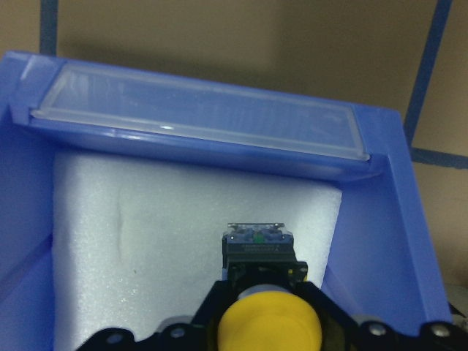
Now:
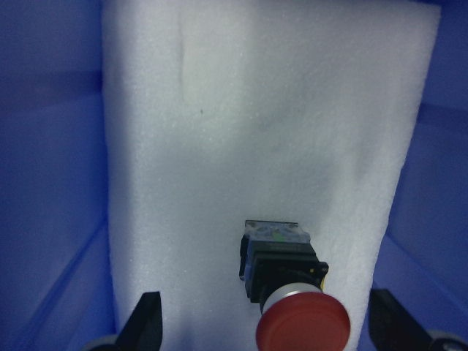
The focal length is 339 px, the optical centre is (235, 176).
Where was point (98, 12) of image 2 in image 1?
[48, 197]
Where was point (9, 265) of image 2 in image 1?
out of view
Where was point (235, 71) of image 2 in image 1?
[165, 240]
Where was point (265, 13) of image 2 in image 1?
[190, 197]
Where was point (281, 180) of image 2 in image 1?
hidden
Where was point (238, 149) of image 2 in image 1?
[166, 300]
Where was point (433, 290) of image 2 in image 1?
out of view
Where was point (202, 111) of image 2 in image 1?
[135, 270]
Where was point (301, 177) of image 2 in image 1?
hidden
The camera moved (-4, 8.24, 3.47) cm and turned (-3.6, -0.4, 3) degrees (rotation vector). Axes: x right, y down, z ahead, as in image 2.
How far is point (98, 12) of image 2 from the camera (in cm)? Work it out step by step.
Same point in image 1: (48, 197)
Lens distortion: small
With the camera's turn undone = (48, 197) rotated by (3.6, 0.4, -3) degrees = (52, 185)
Shift in y = 185 - 12 = 173 px
Pixels from centre = 185 - 176 = 9 px
Depth = (focal length * move down - pixels from centre * move ahead) / shift = (339 * 8.24 - 9 * 3.47) / 173 = (2793.36 - 31.23) / 173 = 2762.13 / 173 = 16.0 cm
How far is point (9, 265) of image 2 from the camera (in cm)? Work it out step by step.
Same point in image 1: out of view, so can't triangulate
Estimated depth ~ 10.6 cm
